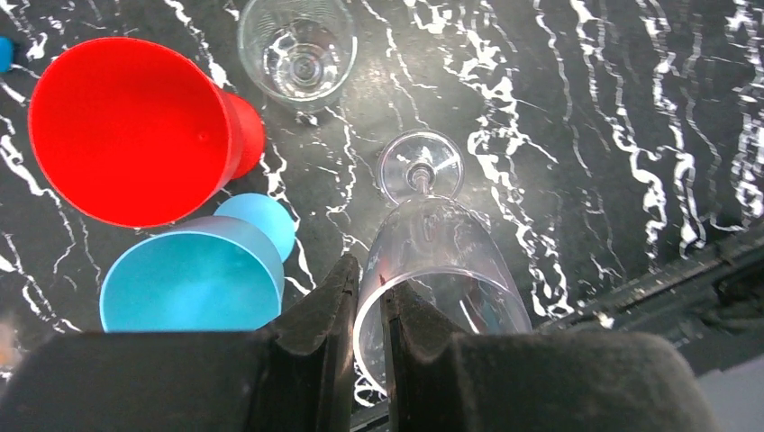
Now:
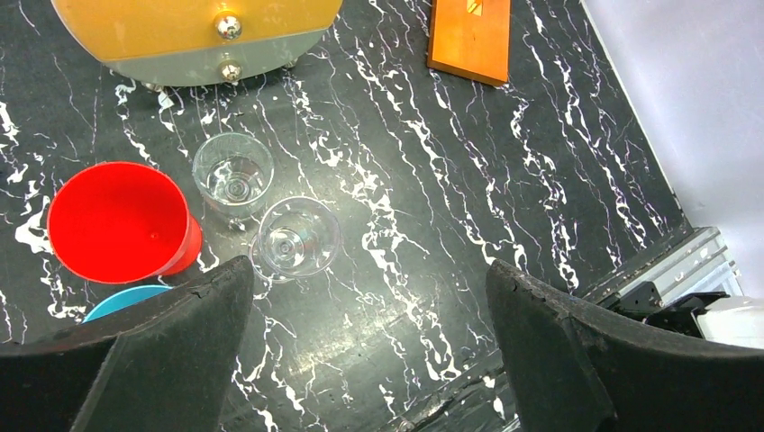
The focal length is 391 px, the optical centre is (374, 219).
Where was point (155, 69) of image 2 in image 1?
out of view
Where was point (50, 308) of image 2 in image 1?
hidden
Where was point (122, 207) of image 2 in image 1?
[150, 103]
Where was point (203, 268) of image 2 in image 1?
[267, 173]
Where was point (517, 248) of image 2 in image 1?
[683, 159]
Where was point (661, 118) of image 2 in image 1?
out of view
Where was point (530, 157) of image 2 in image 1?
[740, 17]
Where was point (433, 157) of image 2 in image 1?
[585, 19]
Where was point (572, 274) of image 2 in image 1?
[756, 198]
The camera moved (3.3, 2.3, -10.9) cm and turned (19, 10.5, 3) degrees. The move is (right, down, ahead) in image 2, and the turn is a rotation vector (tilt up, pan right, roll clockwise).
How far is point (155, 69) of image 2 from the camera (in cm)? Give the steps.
Same point in image 1: out of view, so can't triangulate
Depth by eye ≈ 36.7 cm
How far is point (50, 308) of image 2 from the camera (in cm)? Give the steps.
Same point in image 1: hidden, so can't triangulate
Depth by eye ≈ 37.6 cm
